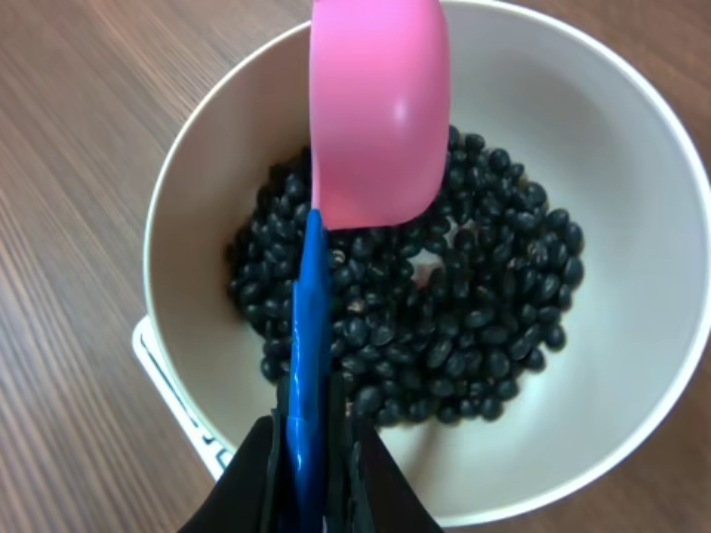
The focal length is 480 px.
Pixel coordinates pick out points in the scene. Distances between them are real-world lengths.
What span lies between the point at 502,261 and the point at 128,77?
26.9 centimetres

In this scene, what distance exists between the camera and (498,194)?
0.656 ft

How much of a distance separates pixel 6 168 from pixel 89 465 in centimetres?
20.4

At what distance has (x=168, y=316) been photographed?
0.15 meters

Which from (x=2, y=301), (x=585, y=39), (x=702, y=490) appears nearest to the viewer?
(x=585, y=39)

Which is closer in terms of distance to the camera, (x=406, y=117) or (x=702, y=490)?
(x=406, y=117)

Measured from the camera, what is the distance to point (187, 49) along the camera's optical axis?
1.007 ft

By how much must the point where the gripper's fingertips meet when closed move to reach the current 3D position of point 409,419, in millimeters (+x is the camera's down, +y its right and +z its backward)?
(22, 28, -85)

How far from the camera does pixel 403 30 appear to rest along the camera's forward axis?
0.12 meters

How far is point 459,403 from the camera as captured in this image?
18.1cm

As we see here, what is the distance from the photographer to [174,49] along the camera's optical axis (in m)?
0.31

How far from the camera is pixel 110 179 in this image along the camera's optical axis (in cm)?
28.7

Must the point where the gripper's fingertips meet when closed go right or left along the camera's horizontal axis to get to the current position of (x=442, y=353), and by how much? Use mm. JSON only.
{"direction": "right", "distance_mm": 39}

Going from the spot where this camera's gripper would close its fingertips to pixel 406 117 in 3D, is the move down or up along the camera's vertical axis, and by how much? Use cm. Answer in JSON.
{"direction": "up", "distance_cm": 7.1}

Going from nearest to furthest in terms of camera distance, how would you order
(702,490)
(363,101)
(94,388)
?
(363,101) < (702,490) < (94,388)

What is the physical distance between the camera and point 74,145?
0.977ft

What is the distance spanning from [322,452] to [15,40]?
1.319 feet

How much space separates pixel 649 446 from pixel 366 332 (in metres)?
0.14

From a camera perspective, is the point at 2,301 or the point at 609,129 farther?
the point at 2,301

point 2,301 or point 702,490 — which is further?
point 2,301

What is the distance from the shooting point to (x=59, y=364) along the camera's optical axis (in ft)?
0.84

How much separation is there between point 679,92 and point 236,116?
8.89 inches

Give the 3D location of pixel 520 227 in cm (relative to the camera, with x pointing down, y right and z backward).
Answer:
(-1.5, 6.5, -19.4)

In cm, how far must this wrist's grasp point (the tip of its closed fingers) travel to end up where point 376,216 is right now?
6.4

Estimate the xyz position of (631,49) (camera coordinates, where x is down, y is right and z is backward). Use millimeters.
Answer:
(-116, 146, -266)

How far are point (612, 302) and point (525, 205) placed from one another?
0.05 meters

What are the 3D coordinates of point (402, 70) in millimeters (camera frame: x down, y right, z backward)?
(-47, 11, -115)
